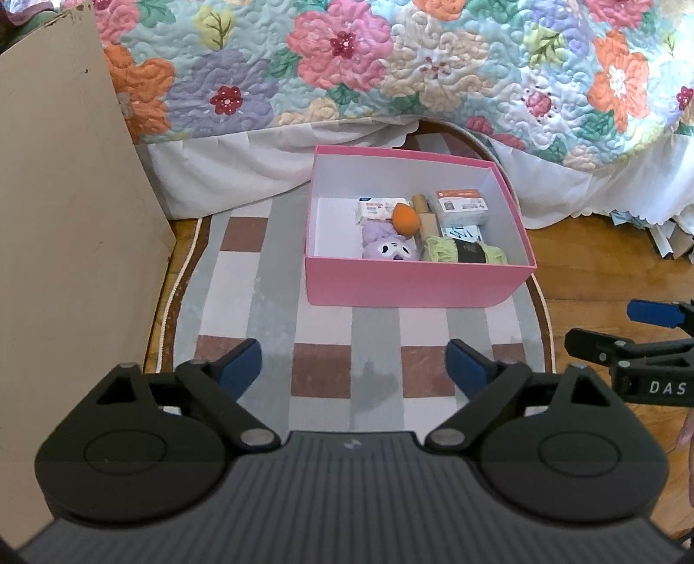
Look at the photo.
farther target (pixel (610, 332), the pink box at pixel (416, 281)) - pixel (610, 332)
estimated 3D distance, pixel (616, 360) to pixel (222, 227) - 0.50 metres
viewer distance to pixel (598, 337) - 0.15 metres
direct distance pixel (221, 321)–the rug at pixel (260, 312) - 0.05 metres
